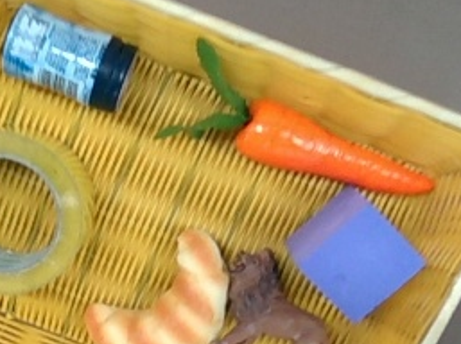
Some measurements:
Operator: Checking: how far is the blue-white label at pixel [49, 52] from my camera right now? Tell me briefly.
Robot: 43.4 centimeters or so.
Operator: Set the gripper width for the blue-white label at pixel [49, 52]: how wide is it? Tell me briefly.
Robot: Roughly 5.8 centimeters.
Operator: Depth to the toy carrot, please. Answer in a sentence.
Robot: The depth is 45.7 centimeters.
